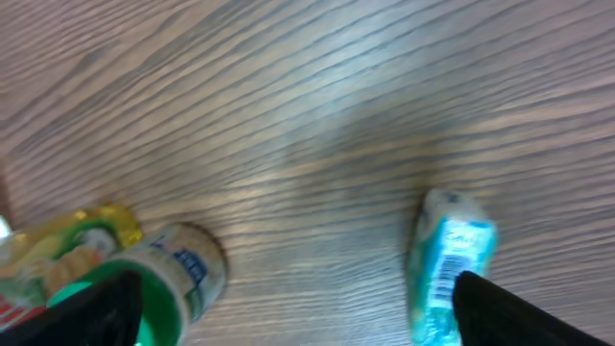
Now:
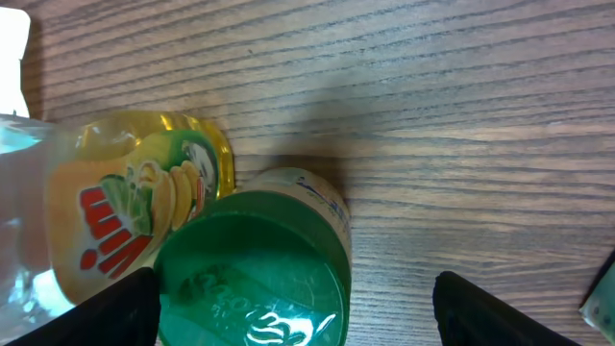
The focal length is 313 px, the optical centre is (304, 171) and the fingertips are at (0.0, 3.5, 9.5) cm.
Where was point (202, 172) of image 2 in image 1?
[98, 247]
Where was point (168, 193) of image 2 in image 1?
[60, 273]
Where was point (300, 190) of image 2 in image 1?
[146, 251]
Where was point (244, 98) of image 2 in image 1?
[133, 182]
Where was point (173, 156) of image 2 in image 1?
[64, 247]
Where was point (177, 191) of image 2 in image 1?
[70, 269]
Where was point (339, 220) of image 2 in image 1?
[179, 267]
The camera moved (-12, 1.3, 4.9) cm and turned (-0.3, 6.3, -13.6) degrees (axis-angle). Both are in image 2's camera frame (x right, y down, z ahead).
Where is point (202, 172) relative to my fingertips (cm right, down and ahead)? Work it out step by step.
Same point in image 1: (98, 247)
Lens distortion: small
Corrected for the turn = (98, 247) rotated by (0.3, -6.3, 13.6) degrees = (32, 193)
Disparity in x = 32 − 202 = -170 px
Pixels from centre = 32 − 304 = -272 px
Depth = (focal length × move right − pixels from centre × move ahead) / disparity = (313 × (-12) − (-272) × 4.9) / (-170) = (-3756 − (-1332.8)) / (-170) = -2423.2 / (-170) = 14.3 cm
Right of the camera = (x − centre x) × depth / focal length = (202 − 304) × 14.3 / 313 = -4.7 cm
Down from the camera = (y − centre y) × depth / focal length = (172 − 171) × 14.3 / 313 = 0.0 cm
Offset = (right, down, depth) − fingertips = (-4.7, 0.0, 14.3) − (0.0, 3.5, 9.5) = (-4.7, -3.5, 4.8) cm
Between the fingers? no
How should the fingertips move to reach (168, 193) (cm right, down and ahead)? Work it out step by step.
Same point in image 1: (60, 273)
Lens distortion: small
Corrected for the turn = (60, 273) rotated by (0.3, -6.3, 13.6) degrees = (-20, 211)
Disparity in x = -20 − 168 = -188 px
Pixels from centre = -20 − 304 = -324 px
Depth = (focal length × move right − pixels from centre × move ahead) / disparity = (313 × (-12) − (-324) × 4.9) / (-188) = (-3756 − (-1587.6)) / (-188) = -2168.4 / (-188) = 11.5 cm
Right of the camera = (x − centre x) × depth / focal length = (168 − 304) × 11.5 / 313 = -5.0 cm
Down from the camera = (y − centre y) × depth / focal length = (193 − 171) × 11.5 / 313 = 0.8 cm
Offset = (right, down, depth) − fingertips = (-5.0, 0.8, 11.5) − (0.0, 3.5, 9.5) = (-5.0, -2.7, 2.0) cm
Between the fingers? no
